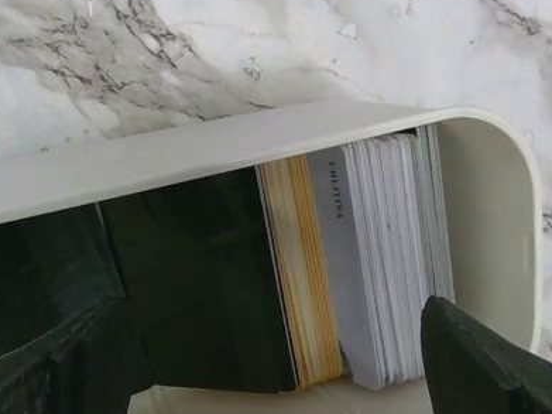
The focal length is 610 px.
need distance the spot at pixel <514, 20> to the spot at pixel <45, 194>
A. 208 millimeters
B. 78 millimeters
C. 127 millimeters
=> A. 208 millimeters
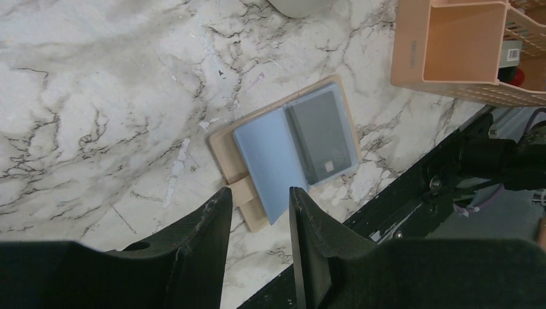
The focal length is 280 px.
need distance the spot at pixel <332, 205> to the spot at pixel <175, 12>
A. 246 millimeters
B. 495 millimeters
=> A. 246 millimeters
